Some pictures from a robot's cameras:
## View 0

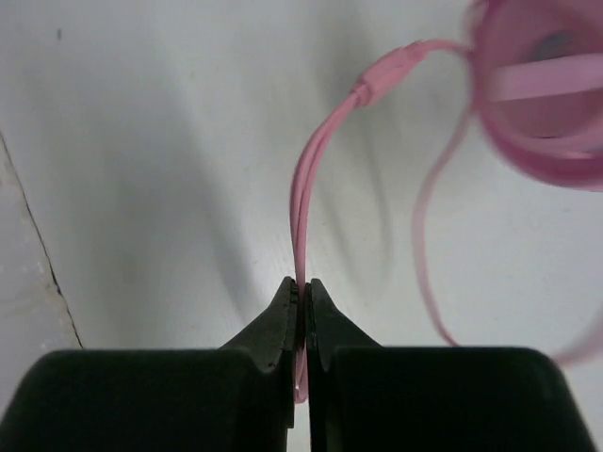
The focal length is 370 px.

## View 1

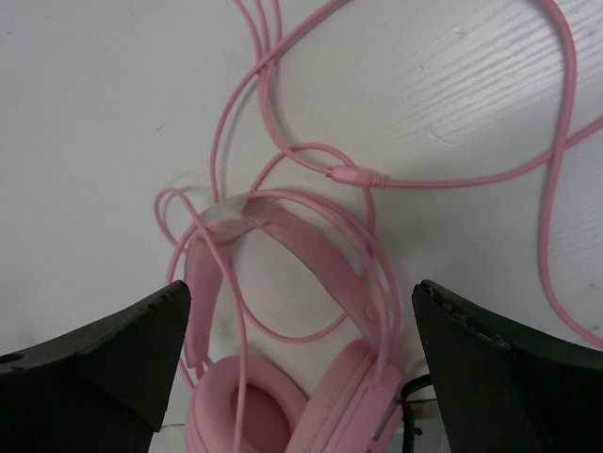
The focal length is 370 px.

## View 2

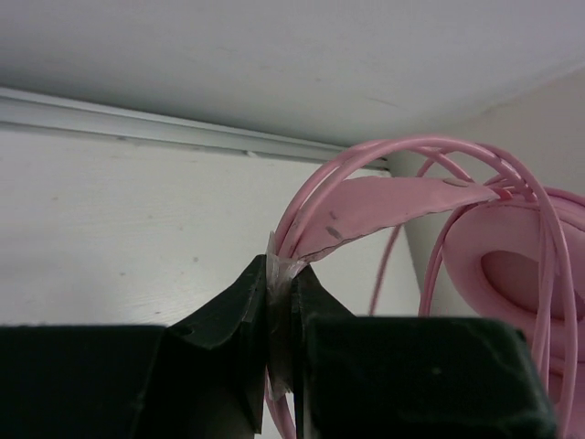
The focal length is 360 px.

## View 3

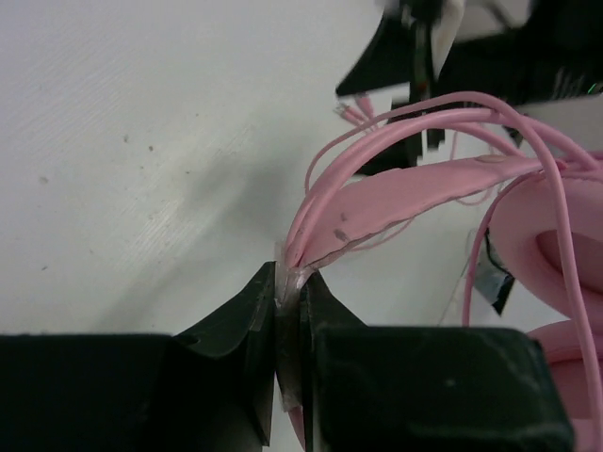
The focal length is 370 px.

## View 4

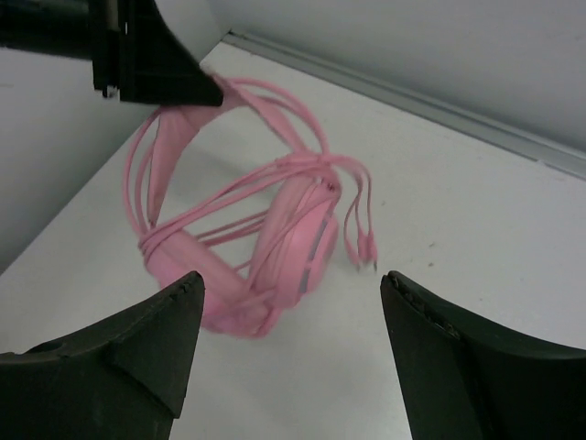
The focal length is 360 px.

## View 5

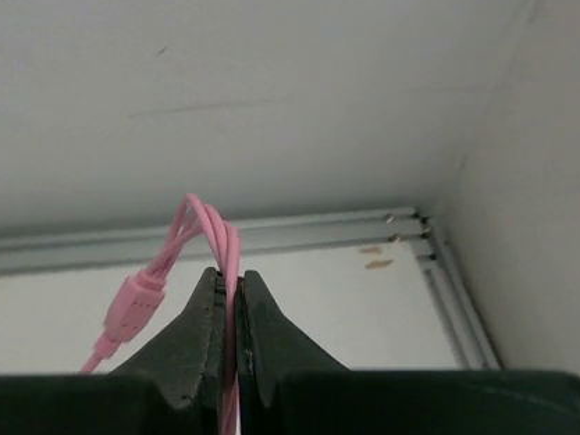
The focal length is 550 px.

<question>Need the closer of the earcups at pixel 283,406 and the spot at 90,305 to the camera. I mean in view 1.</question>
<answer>The earcups at pixel 283,406</answer>
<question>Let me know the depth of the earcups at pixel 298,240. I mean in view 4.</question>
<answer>229 mm</answer>
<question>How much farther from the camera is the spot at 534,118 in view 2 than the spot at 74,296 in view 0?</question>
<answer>509 mm</answer>
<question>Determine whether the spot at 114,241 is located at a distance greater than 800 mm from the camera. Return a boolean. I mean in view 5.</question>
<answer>False</answer>
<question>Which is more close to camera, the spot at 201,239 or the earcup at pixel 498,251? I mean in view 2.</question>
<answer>The earcup at pixel 498,251</answer>
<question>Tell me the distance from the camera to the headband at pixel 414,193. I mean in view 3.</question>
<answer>138 mm</answer>
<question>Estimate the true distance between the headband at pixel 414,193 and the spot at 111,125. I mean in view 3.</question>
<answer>365 mm</answer>
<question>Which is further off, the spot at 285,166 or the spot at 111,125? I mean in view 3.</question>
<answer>The spot at 285,166</answer>
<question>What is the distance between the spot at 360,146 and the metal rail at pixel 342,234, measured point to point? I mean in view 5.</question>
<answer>108 mm</answer>
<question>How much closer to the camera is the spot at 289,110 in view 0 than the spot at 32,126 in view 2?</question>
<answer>88 mm</answer>
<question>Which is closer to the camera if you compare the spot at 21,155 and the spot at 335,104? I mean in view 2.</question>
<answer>The spot at 21,155</answer>
